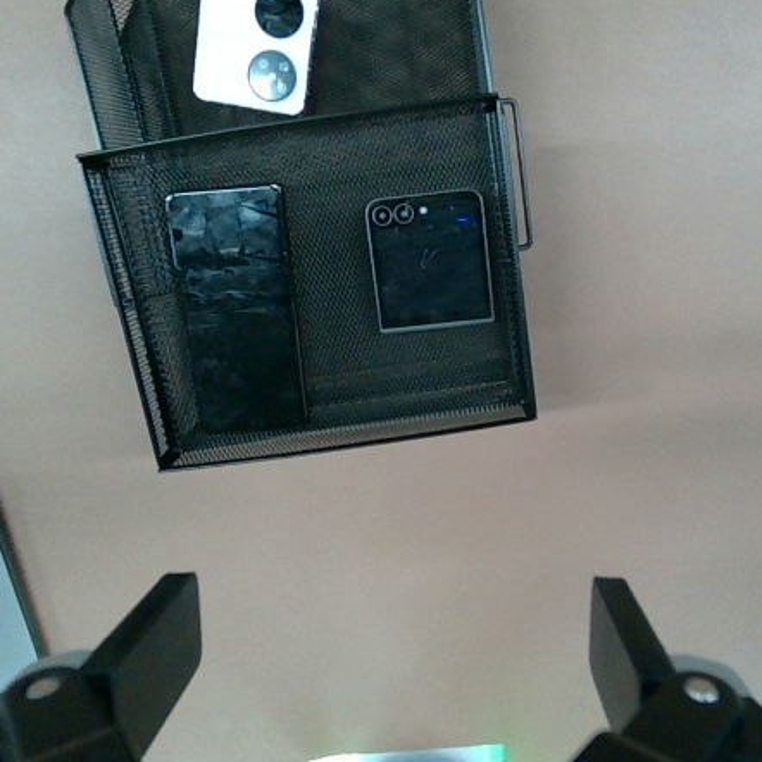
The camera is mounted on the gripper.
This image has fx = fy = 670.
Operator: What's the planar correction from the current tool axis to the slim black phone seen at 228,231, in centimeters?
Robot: Go 11.9 cm to the left and 10.3 cm up.
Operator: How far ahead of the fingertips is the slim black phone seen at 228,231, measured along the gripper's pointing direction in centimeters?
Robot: Roughly 25.7 cm ahead of the tips.
